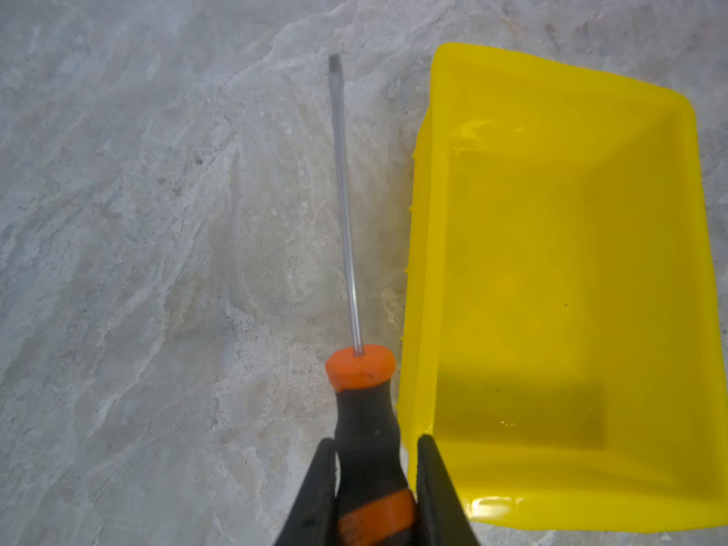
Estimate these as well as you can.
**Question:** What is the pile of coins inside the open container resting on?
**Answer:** There are no coins; the container is empty

**Question:** The bin at x=558, y=513 is how far from the camera? A rough figure will do.
**Answer:** approx. 0.14 metres

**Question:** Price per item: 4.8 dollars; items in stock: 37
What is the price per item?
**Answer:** 4.8 dollars

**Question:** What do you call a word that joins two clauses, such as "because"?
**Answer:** A word that joins clauses is called a conjunction.

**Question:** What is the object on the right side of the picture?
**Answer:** A yellow plastic bin

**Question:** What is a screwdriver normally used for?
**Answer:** It is used for turning screws to tighten or loosen them.

